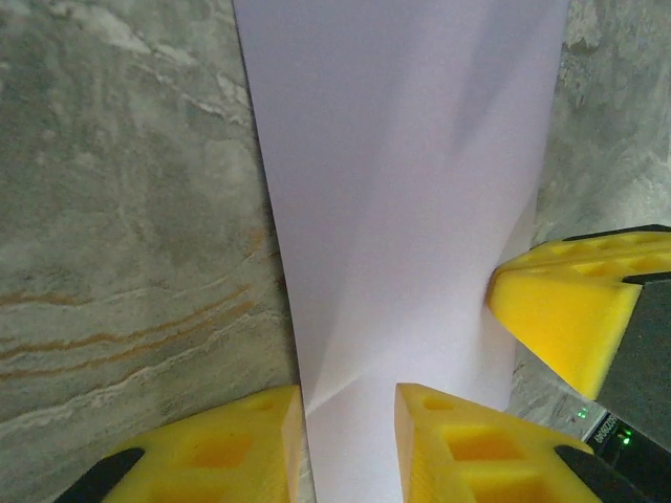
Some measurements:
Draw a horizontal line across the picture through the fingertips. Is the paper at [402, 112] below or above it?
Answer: In the picture, the paper at [402, 112] is above the fingertips.
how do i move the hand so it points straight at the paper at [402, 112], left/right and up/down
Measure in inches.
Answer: Correction is 0.5 inches to the right and 2.4 inches up.
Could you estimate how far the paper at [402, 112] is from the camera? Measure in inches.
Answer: Approximately 3.5 inches.
